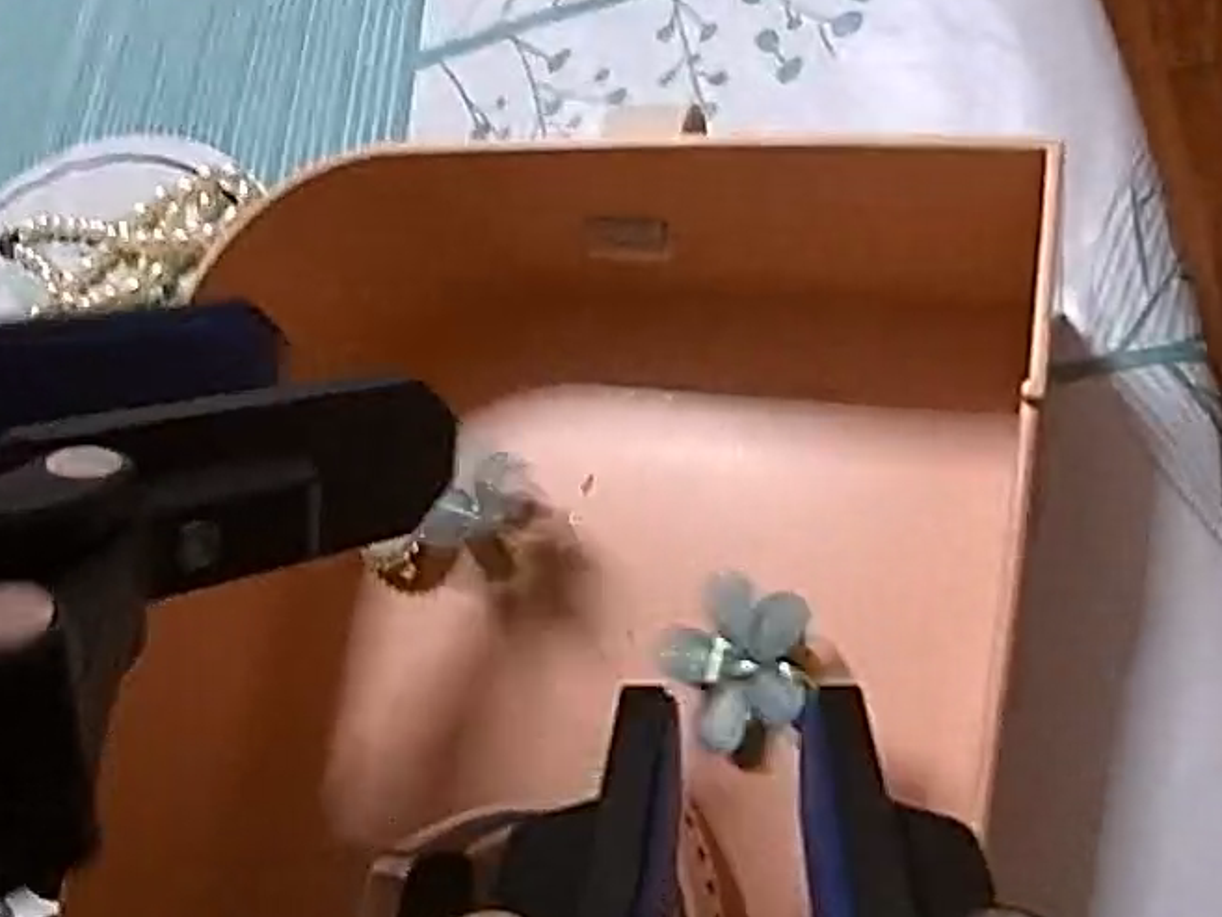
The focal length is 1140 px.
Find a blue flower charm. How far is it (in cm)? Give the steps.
Pixel: (746, 657)
Endpoints: (706, 587), (783, 726)
Size in the image = sqrt((783 - 706)^2 + (726 - 587)^2) = 159 px
Real size ≈ 2.5 cm
Distance = focal length * real size / size in the image = 1140 * 2.5 / 159 = 17.9 cm
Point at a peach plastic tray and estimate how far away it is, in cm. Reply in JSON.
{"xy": [746, 356], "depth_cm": 18.5}
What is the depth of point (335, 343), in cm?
18.9
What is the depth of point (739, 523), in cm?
17.9
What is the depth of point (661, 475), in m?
0.185
